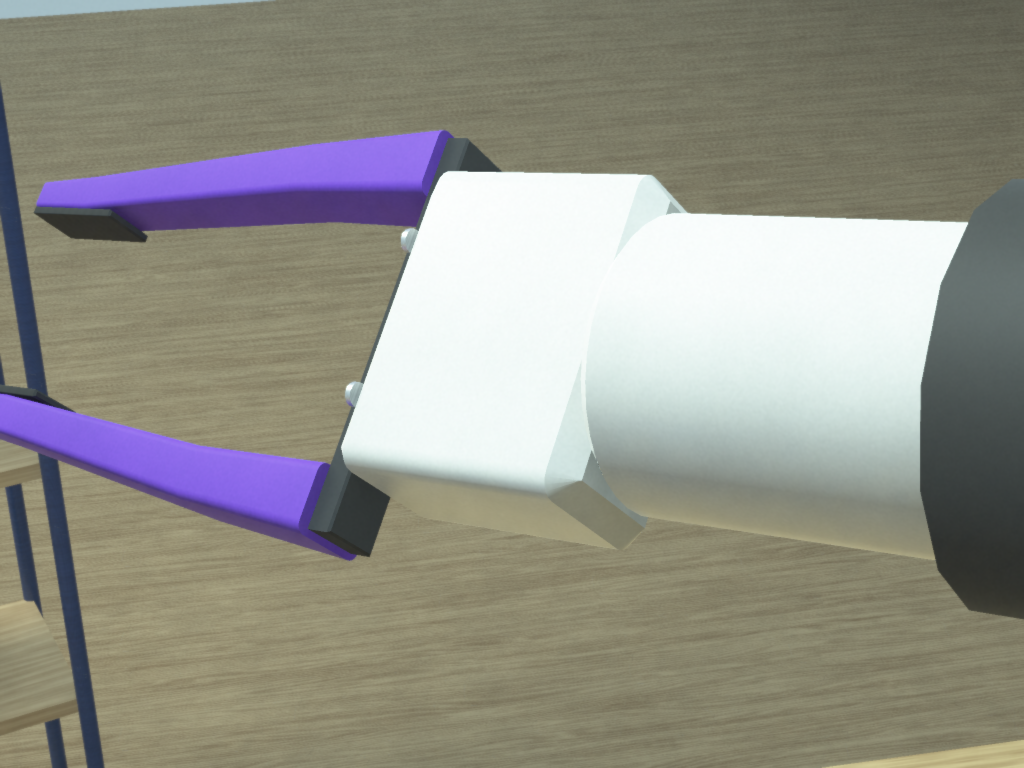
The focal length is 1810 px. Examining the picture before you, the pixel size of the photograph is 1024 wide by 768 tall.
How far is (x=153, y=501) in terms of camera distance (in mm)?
2327

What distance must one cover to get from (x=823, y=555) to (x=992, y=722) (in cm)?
35.5

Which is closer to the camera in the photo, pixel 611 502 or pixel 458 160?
pixel 611 502

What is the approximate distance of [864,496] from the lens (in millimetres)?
287

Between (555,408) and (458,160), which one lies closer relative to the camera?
(555,408)

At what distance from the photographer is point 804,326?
288 millimetres

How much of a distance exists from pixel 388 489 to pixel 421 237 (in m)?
0.050

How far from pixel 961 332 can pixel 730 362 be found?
0.138 feet

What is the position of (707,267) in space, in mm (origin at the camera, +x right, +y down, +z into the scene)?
(33, -20, 305)

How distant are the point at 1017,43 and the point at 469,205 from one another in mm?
4029

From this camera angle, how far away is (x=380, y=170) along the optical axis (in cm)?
38.3

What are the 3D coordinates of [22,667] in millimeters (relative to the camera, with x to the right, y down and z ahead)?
(-428, 248, 1580)

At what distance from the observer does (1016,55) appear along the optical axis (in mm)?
4052

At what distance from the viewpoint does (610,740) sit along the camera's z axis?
6.100 feet

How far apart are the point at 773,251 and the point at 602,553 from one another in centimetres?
190.1

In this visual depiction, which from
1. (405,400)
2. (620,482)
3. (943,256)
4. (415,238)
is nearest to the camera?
(943,256)

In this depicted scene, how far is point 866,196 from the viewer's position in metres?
3.268

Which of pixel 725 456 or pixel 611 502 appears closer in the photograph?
pixel 725 456

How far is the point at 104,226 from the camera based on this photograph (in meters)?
0.439

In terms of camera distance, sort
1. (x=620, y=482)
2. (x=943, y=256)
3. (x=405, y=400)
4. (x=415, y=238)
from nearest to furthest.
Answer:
(x=943, y=256) → (x=620, y=482) → (x=405, y=400) → (x=415, y=238)

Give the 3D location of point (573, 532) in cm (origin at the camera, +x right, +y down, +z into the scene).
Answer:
(1.1, 2.8, 33.7)

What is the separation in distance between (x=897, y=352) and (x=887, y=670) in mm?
1744

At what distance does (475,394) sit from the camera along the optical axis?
334mm
